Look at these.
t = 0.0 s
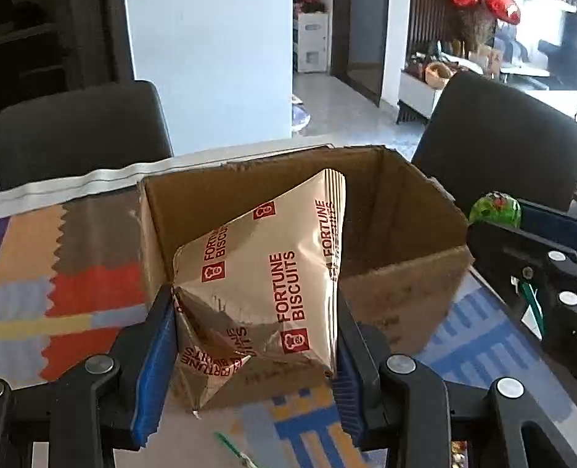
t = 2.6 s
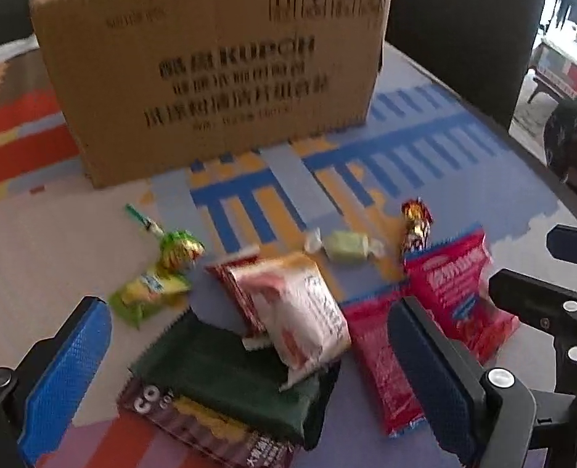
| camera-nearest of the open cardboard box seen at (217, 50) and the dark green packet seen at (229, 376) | dark green packet |
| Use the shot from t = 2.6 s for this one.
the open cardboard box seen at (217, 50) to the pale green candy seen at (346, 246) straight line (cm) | 14 |
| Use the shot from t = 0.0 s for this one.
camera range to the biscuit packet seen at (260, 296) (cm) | 10 |
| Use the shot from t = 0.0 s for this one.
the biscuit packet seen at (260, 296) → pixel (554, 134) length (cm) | 74 |
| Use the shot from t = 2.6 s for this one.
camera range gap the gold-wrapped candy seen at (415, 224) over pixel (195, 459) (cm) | 7 |
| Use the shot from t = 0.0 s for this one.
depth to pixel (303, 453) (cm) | 27 |
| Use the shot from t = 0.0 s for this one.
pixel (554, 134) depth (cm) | 58 |
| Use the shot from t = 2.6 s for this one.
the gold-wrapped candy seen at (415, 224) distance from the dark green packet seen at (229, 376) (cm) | 14 |
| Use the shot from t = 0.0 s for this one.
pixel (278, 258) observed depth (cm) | 10 |
